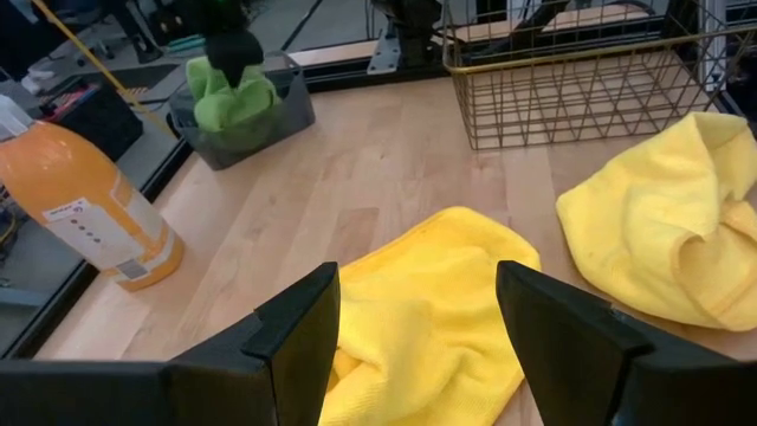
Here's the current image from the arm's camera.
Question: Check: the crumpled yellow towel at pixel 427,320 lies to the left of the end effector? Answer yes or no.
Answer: No

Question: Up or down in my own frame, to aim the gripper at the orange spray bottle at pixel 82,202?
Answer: Down

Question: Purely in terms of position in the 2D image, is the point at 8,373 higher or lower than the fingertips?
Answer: Lower

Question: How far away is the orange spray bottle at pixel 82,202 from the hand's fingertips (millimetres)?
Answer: 380 mm

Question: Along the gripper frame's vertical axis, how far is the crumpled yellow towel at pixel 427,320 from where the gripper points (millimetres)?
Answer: Down: 124 mm

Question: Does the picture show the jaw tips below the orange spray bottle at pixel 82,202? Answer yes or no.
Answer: Yes

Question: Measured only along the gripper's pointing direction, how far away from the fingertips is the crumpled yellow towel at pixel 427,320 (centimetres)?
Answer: 16 cm

